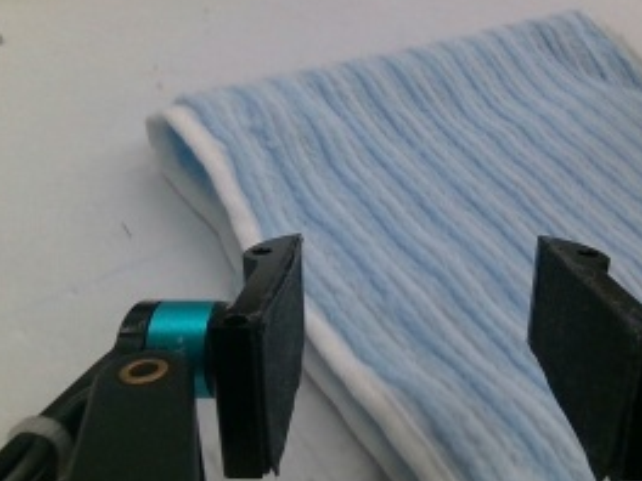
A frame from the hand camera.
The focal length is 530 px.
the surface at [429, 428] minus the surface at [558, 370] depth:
4.7 cm
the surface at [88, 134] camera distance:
18.3 cm
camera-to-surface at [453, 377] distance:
14.9 cm
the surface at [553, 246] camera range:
9.6 cm
